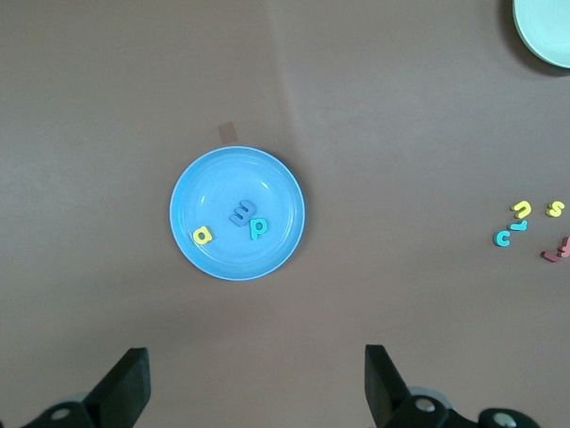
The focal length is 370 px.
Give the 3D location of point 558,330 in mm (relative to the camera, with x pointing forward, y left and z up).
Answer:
(597, -448, -191)

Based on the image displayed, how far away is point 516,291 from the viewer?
589 millimetres

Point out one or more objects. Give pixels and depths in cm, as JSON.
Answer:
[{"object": "pale green plate", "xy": [543, 41], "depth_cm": 54.7}, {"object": "blue plate", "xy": [231, 179], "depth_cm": 54.9}]

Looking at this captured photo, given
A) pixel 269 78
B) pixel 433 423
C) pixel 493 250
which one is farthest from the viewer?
pixel 493 250

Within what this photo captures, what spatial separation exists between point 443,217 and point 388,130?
0.529ft

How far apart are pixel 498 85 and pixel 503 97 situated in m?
0.020

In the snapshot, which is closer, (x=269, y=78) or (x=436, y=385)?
(x=269, y=78)

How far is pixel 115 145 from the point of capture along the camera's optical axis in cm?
54.3

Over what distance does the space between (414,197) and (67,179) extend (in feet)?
1.741

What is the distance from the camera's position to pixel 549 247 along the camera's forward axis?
0.586m

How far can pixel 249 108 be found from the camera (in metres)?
0.547

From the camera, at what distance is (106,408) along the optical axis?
4.50 inches

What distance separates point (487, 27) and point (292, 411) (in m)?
0.672

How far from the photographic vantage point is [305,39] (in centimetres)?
54.2

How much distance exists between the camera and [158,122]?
54.3 cm

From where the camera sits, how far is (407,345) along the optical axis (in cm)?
58.8

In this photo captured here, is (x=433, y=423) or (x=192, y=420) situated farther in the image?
(x=192, y=420)

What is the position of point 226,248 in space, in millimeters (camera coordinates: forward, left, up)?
(558, 89, -53)
